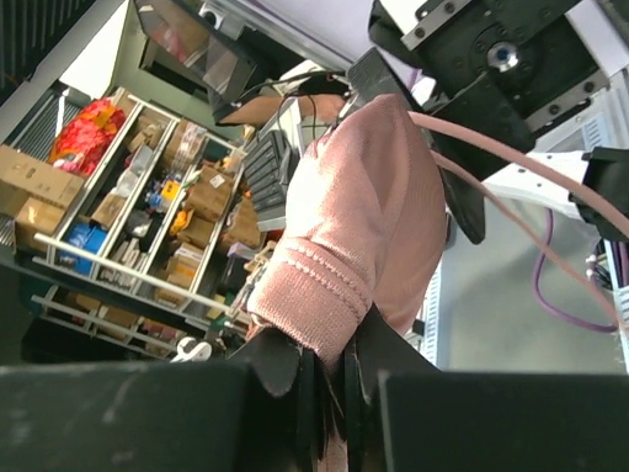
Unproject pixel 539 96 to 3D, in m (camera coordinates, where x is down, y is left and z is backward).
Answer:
(-0.077, -0.124, -0.255)

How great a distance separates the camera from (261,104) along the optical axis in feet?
2.752

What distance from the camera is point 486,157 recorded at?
25.9 centimetres

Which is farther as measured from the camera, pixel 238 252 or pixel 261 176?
pixel 238 252

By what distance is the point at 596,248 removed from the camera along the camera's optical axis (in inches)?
23.92

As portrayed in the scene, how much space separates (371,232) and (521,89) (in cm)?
20.3

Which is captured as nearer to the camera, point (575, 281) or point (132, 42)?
point (575, 281)

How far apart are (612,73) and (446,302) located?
0.462m

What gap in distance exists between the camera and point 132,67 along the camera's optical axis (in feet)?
13.407

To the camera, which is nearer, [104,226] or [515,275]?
[515,275]

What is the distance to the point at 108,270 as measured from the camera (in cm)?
365.3

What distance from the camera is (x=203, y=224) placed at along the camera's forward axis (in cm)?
391.3

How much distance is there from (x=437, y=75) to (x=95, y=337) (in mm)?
4339

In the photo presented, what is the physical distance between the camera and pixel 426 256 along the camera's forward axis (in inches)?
5.01

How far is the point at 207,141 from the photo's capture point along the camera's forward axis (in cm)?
405.9

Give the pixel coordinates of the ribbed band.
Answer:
[319, 296]

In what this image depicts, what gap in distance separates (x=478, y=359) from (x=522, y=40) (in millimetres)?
588

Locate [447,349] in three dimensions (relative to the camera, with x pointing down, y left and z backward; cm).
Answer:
(19.2, -22.5, -80.9)
